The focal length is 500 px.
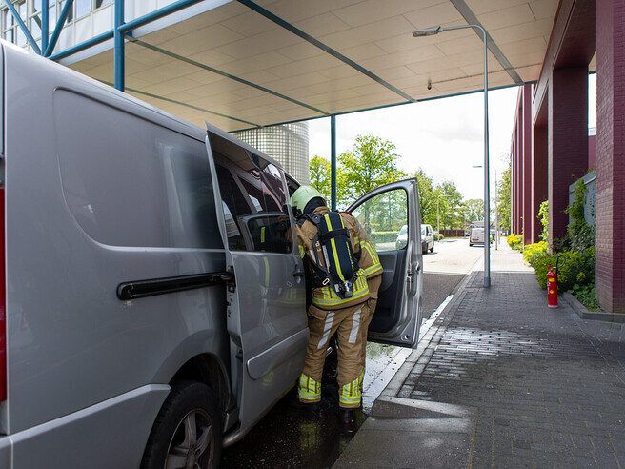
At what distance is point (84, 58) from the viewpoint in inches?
479

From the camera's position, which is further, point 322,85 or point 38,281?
point 322,85

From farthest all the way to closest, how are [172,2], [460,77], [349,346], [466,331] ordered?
[460,77] > [172,2] > [466,331] > [349,346]

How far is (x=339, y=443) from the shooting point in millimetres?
3628

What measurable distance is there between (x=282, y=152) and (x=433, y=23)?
1039 centimetres

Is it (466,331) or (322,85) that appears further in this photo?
(322,85)

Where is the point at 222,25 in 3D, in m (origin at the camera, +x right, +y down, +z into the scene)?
(-1.87, -4.35, 10.37)

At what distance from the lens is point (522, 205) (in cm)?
3072

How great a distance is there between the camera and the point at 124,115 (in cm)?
221

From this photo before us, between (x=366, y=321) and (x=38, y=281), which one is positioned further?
(x=366, y=321)

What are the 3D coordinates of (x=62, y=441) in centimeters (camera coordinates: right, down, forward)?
(-86, 71, 171)

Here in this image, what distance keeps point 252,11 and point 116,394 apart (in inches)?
366

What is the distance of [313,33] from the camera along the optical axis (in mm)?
10867

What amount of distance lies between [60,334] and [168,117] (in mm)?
1279

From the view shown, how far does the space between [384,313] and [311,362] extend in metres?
1.31

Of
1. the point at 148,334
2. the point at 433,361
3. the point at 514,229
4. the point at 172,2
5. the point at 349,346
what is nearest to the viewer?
the point at 148,334

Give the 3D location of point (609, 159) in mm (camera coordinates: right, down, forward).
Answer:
(4419, -1113, 7417)

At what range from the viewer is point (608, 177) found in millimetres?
7487

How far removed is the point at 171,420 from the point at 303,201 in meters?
2.35

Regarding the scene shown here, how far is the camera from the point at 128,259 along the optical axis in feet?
6.76

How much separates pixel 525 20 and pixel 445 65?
8.65 ft

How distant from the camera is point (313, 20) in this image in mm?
10180

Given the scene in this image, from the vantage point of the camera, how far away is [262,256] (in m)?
3.10
